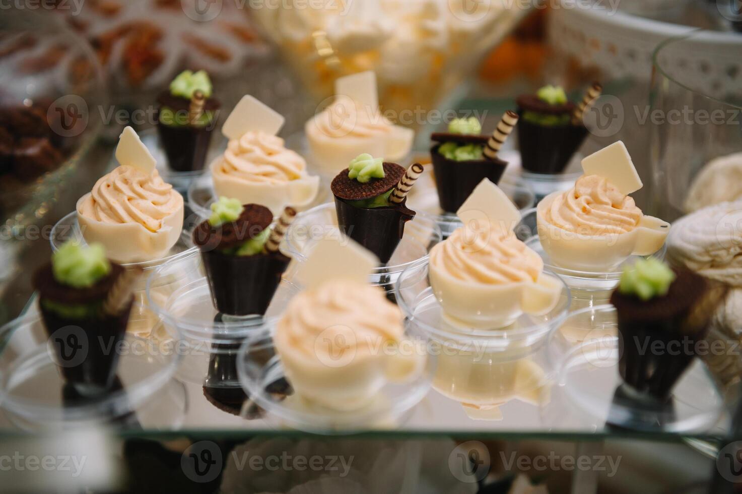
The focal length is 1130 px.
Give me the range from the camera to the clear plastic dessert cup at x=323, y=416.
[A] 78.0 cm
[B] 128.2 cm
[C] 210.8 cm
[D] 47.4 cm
D
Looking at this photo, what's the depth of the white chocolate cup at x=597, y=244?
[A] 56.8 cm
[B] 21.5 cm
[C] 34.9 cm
A
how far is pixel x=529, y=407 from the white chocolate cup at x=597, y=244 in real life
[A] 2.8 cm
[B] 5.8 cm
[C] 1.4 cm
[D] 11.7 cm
D
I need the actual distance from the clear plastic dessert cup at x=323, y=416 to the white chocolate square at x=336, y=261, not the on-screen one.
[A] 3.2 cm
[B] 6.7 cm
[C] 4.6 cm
B
